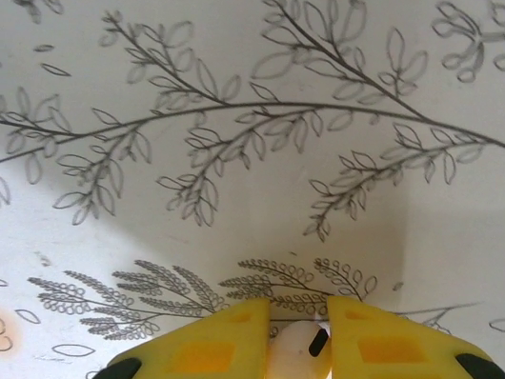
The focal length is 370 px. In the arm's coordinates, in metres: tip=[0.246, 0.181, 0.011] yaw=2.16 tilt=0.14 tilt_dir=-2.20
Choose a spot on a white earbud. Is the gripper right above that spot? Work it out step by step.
White earbud: pixel (294, 365)
Going straight down, the gripper lands at: (297, 315)
Error right in the picture ≈ -0.001 m
Error up in the picture ≈ -0.004 m
Picture right, in the arm's axes = (cos(yaw), sin(yaw)) = (cos(2.16), sin(2.16)) = (-0.556, 0.831)
Picture up, in the arm's axes = (-sin(yaw), cos(yaw)) = (-0.831, -0.556)
Move = error right × picture right + error up × picture up = -0.001 × (-0.556, 0.831) + (-0.004) × (-0.831, -0.556) = (0.004, 0.001) m
Target = tip + move = (0.246, 0.181) + (0.004, 0.001) = (0.250, 0.182) m
Distance to move = √(0.004² + 0.001²) = 0.004 m
Lined up (within 0.02 m)? 0.004 < 0.02, so yes
